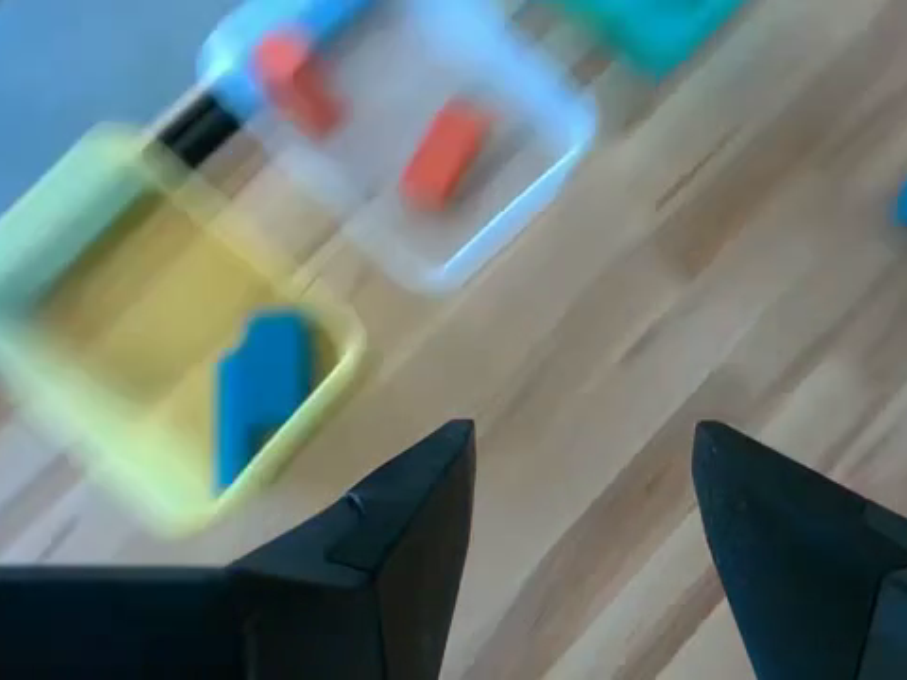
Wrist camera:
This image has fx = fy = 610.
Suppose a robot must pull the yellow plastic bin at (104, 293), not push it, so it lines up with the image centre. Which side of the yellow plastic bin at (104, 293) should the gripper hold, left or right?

right

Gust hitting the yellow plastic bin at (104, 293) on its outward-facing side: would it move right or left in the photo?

right

